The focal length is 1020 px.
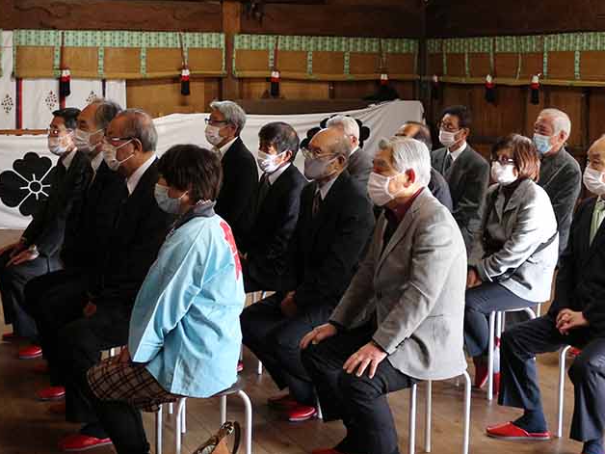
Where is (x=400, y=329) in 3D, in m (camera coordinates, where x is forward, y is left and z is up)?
(4.21, -0.39, -0.41)

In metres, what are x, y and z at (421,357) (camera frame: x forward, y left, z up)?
(4.30, -0.49, -0.53)

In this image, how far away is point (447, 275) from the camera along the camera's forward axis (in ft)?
14.0

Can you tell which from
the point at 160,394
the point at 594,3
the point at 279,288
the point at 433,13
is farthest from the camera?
the point at 433,13

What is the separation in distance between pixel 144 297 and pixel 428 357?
121 centimetres

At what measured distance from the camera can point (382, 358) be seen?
14.0ft

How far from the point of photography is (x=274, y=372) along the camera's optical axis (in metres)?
5.46

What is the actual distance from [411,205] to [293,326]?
986 millimetres

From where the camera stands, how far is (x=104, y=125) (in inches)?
227

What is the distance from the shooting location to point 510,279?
5.53 meters

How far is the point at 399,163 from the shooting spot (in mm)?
4345

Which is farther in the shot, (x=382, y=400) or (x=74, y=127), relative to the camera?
(x=74, y=127)

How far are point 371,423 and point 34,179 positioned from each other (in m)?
6.20

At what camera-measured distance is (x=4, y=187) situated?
32.3ft

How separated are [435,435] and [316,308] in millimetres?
831

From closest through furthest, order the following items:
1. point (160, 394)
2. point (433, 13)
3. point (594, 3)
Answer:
point (160, 394) < point (594, 3) < point (433, 13)

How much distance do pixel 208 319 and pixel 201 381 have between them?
23 cm

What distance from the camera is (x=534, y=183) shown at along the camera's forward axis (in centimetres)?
557

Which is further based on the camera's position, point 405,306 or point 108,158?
point 108,158

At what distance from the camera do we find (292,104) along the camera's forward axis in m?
11.7

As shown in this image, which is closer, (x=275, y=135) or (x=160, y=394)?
(x=160, y=394)

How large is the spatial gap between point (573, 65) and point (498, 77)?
120 centimetres

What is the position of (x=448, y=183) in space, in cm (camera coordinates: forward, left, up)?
(698, -98, 30)
